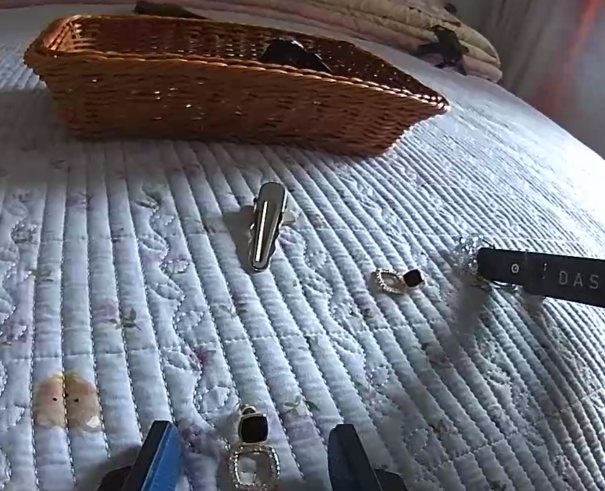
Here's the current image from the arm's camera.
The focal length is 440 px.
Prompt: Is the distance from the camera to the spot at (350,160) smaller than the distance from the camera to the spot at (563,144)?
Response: Yes

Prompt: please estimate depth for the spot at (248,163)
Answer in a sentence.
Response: It's about 268 millimetres away.

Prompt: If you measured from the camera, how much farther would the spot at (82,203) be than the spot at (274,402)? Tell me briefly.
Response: 60 millimetres behind.

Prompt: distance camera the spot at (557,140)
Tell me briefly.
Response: 907 millimetres.

